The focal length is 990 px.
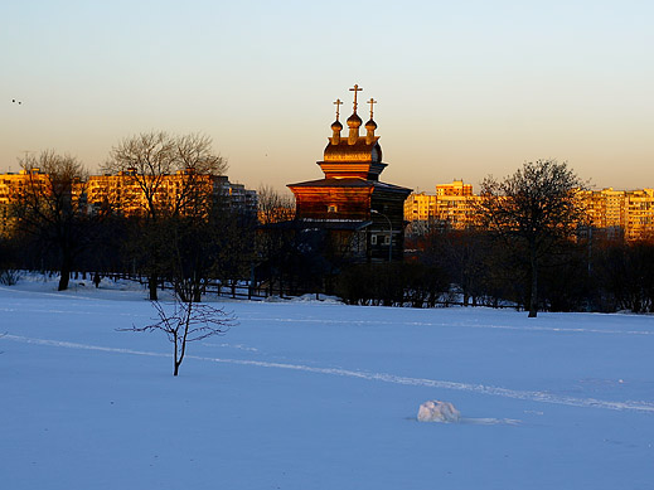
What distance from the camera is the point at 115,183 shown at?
179 ft

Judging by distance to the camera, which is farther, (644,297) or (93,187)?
(93,187)

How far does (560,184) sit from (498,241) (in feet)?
12.8

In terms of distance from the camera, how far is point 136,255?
48.6 metres

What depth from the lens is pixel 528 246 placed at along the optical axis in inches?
1578

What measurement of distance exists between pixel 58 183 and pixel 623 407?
45.5 metres

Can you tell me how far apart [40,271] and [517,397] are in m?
65.3

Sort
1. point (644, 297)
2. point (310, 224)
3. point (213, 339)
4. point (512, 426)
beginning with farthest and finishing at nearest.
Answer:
point (310, 224)
point (644, 297)
point (213, 339)
point (512, 426)

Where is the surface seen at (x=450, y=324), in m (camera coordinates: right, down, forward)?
(4.03, 2.59, 32.35)

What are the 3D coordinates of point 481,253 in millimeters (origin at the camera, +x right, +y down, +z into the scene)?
(9427, 537, 60329)

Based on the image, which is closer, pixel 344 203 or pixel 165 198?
pixel 165 198

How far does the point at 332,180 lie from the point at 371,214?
3.56 metres

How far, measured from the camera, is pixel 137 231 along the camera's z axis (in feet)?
163

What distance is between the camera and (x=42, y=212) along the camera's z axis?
5412 centimetres

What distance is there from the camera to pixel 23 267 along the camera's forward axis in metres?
77.8

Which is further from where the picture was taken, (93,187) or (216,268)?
(93,187)

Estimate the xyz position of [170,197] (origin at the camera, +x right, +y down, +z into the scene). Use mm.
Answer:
(-8185, -2509, 51504)

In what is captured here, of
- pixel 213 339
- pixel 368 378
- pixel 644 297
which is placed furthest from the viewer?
pixel 644 297

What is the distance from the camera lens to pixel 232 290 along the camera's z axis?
5125 cm

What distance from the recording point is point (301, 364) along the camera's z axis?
1889cm

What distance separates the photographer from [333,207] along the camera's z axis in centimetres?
6057

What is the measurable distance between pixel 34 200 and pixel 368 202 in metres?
19.6

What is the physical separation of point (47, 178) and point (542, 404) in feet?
148
